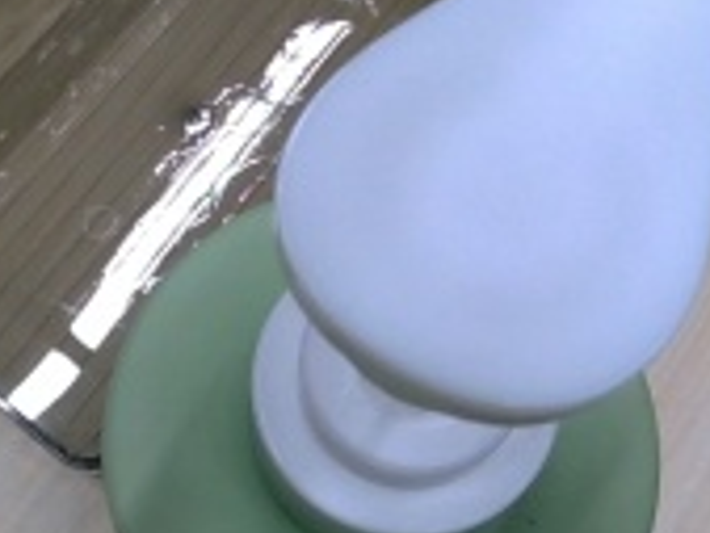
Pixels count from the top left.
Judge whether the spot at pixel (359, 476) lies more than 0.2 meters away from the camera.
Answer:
no
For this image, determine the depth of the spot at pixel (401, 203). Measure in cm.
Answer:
About 6.6 centimeters.
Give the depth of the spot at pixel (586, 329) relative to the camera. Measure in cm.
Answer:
I'd say 6.6 centimeters.
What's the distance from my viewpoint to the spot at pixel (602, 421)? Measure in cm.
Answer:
About 13.0 centimeters.
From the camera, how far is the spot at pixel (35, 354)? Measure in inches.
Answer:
It's about 12.2 inches away.
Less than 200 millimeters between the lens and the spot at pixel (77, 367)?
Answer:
no
